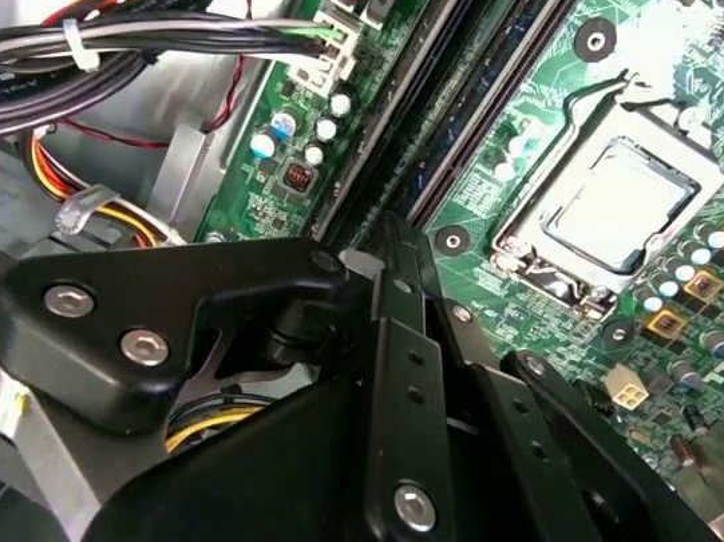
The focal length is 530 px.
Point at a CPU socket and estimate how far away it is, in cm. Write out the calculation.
Location: (630, 170)
Edges: (558, 299), (667, 102)
Size in the image = sqrt((667 - 558)^2 + (299 - 102)^2) = 225 px
Actual size ≈ 7.2 cm
Distance = focal length * actual size / size in the image = 530 * 7.2 / 225 = 17.0 cm
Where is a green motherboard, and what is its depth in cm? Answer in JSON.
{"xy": [643, 275], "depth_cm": 18.6}
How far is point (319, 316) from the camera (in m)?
0.114
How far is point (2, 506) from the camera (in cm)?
17.6
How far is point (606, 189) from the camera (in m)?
0.169
